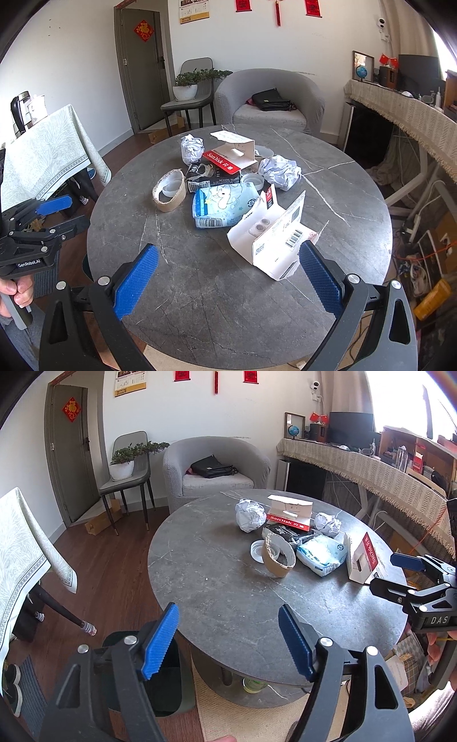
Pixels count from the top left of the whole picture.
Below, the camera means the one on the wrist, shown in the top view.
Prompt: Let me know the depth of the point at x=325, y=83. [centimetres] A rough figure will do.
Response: 118

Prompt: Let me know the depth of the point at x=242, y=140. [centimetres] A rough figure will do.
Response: 23

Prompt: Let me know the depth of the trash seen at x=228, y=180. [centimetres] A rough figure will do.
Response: 22

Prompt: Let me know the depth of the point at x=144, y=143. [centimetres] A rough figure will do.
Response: 185

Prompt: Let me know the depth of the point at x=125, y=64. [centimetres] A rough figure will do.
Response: 156

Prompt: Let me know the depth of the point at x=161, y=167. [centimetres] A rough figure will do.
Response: 30

